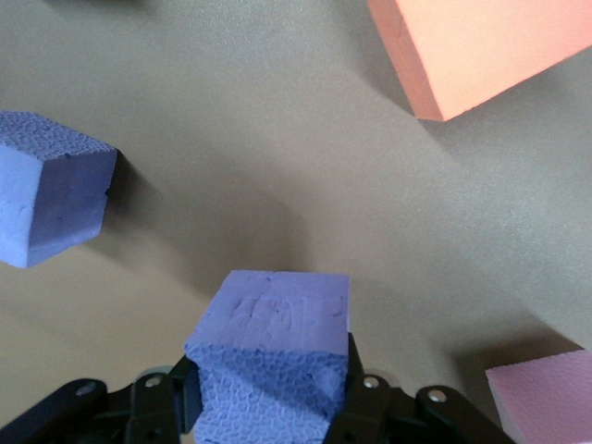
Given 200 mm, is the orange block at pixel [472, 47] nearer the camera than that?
Yes
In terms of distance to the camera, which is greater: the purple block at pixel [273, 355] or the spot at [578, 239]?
The spot at [578, 239] sits farther back.
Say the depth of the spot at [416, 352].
Looks like 0.231 m.
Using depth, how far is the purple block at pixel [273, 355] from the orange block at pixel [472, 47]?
The distance is about 0.128 m.
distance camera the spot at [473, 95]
The camera is 0.130 m from the spot at [473, 95].
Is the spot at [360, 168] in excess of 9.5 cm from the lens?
Yes
